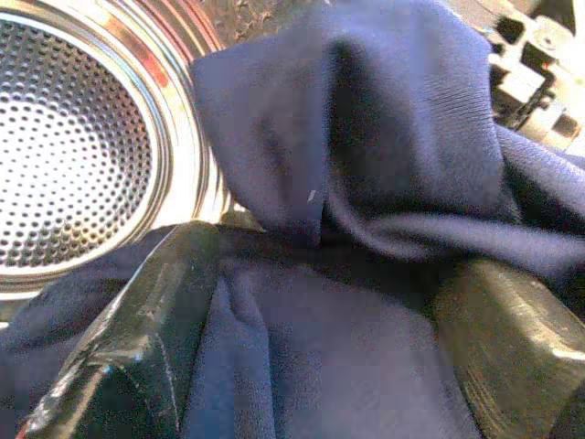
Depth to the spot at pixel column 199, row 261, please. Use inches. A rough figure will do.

3 inches

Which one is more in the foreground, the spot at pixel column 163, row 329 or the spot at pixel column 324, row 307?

the spot at pixel column 163, row 329

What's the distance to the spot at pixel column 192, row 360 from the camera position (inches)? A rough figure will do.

3 inches

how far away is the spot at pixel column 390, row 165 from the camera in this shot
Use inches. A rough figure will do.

3 inches

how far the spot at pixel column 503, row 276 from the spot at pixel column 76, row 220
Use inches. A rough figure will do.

22 inches

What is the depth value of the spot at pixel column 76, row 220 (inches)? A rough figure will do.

20 inches

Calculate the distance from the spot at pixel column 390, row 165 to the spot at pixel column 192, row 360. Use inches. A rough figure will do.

2 inches

